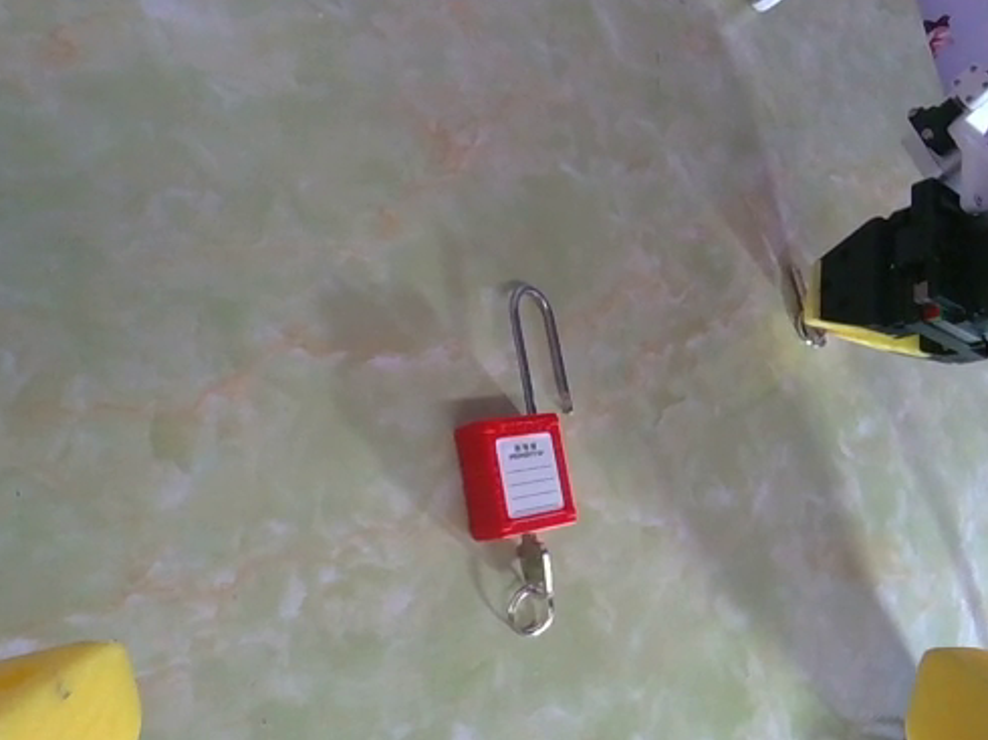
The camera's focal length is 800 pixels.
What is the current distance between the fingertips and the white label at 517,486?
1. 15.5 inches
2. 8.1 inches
2

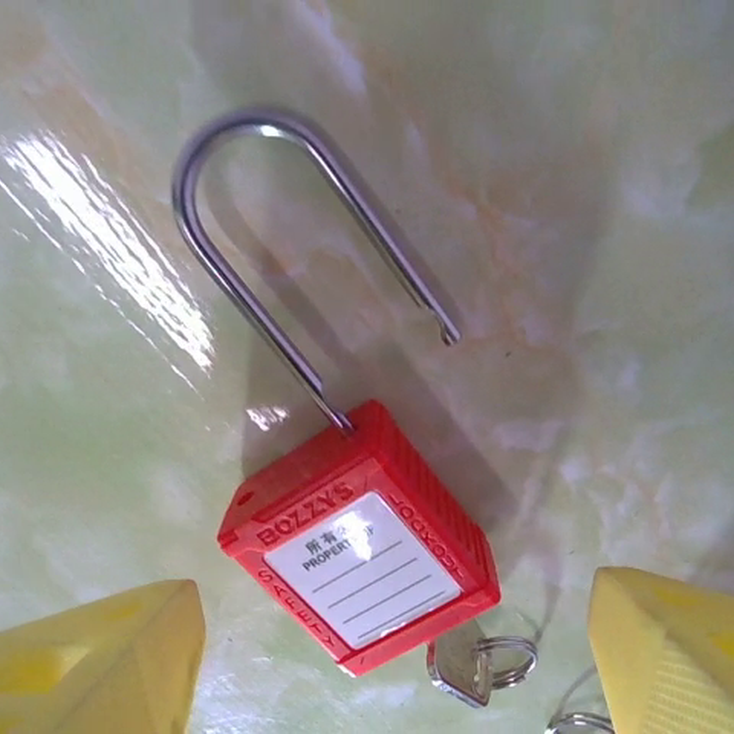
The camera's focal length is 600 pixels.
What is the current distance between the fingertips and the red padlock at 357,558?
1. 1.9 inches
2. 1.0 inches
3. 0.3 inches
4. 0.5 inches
2

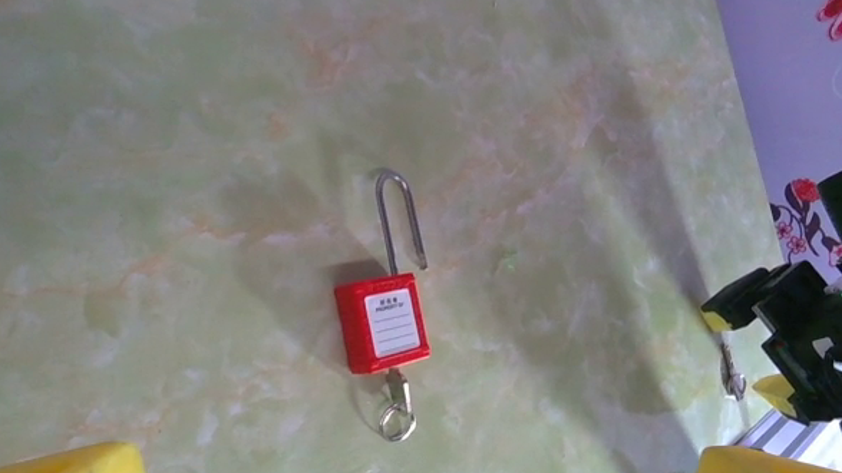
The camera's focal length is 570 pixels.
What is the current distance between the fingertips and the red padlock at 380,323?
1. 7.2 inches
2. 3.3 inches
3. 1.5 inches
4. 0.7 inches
1

